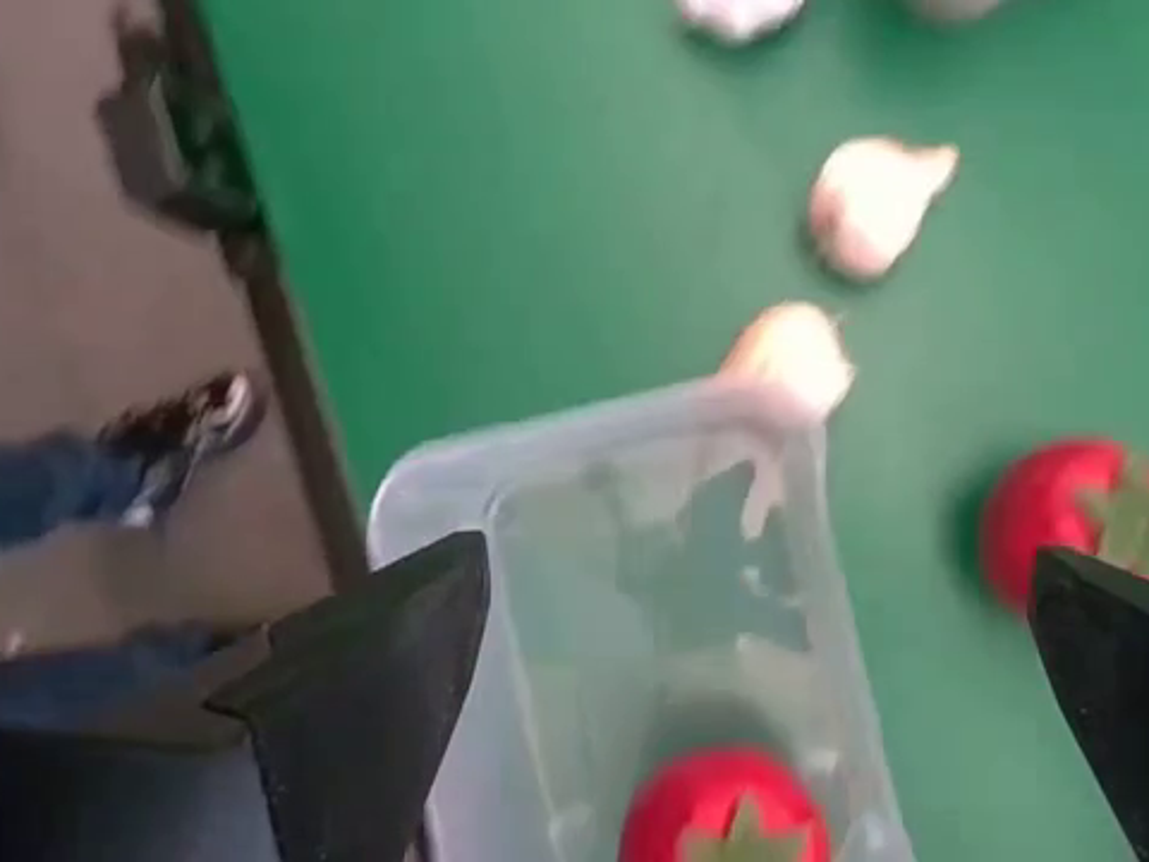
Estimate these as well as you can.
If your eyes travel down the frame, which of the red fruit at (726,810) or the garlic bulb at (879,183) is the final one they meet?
the red fruit
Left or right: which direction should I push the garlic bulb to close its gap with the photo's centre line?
left
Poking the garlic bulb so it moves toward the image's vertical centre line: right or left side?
right
